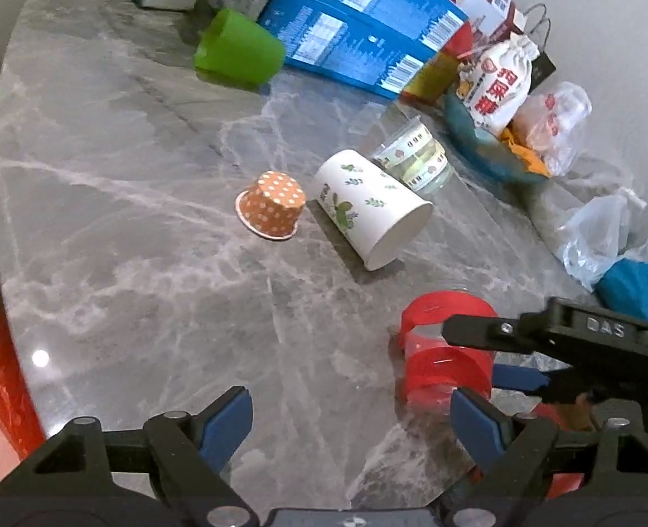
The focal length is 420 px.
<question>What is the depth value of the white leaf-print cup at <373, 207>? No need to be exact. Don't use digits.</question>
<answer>Twenty-nine centimetres</answer>
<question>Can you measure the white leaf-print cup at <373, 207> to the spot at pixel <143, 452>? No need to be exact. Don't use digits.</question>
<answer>Twenty-four centimetres</answer>
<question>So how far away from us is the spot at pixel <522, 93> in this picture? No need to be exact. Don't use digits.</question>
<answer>Fifty-nine centimetres</answer>
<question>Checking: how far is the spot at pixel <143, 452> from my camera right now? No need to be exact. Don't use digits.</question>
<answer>Nine centimetres</answer>
